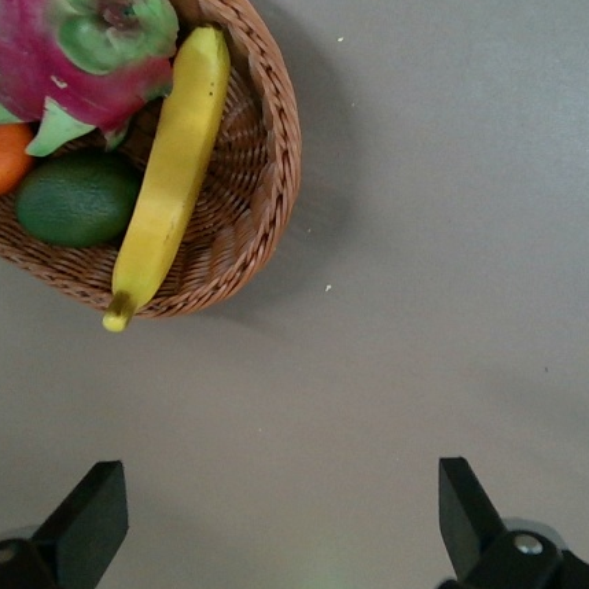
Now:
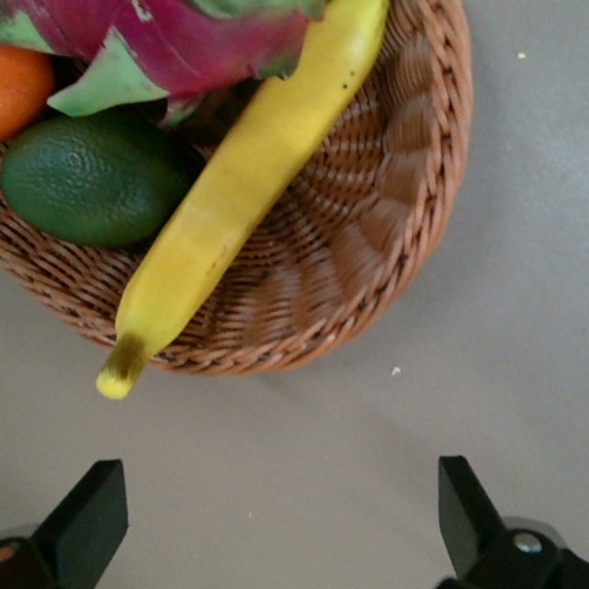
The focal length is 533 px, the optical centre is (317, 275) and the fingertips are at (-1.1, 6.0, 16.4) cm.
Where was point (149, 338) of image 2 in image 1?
[132, 291]
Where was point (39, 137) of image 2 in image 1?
[34, 179]
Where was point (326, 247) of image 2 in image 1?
[248, 208]
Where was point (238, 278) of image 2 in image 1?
[195, 246]
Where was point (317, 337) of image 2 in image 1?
[245, 265]
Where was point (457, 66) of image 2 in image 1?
[274, 64]
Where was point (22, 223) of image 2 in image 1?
[39, 243]
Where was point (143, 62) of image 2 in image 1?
[71, 111]
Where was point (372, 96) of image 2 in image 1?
[248, 95]
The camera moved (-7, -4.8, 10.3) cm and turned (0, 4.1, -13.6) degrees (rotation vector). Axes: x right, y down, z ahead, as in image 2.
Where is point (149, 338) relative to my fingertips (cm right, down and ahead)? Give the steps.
Same point in image 1: (132, 291)
Lens distortion: small
With the camera's turn undone = (132, 291) rotated by (0, -4.1, 13.6) degrees = (90, 242)
Disparity in y = 242 - 338 = -96 px
Pixels from centre = 242 - 275 = -33 px
Depth = (focal length × move down - pixels from centre × move ahead) / disparity = (533 × (-4.8) - (-33) × 10.3) / (-96) = (-2558.4 - (-339.9)) / (-96) = -2218.5 / (-96) = 23.1 cm
Right of the camera = (x - centre x) × depth / focal length = (149 - 317) × 23.1 / 533 = -7.3 cm
Down from the camera = (y - centre y) × depth / focal length = (338 - 275) × 23.1 / 533 = 2.7 cm
From the fingertips = (right, down, depth) - fingertips = (-7.3, 2.7, 23.1) - (-1.1, 6.0, 16.4) = (-6.2, -3.3, 6.7) cm
Would the fingertips close on that exact spot? no
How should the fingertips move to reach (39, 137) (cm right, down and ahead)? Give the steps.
Same point in image 1: (34, 179)
Lens distortion: small
With the camera's turn undone = (34, 179) rotated by (0, -4.1, 13.6) degrees = (16, 104)
Disparity in y = 104 - 137 = -33 px
Pixels from centre = 104 - 275 = -171 px
Depth = (focal length × move down - pixels from centre × move ahead) / disparity = (533 × (-4.8) - (-171) × 10.3) / (-33) = (-2558.4 - (-1761.3)) / (-33) = -797.1 / (-33) = 24.2 cm
Right of the camera ≈ -12.8 cm
Down from the camera ≈ -6.3 cm
From the fingertips = (right, down, depth) - fingertips = (-12.8, -6.3, 24.2) - (-1.1, 6.0, 16.4) = (-11.7, -12.3, 7.8) cm
Would the fingertips close on that exact spot? no
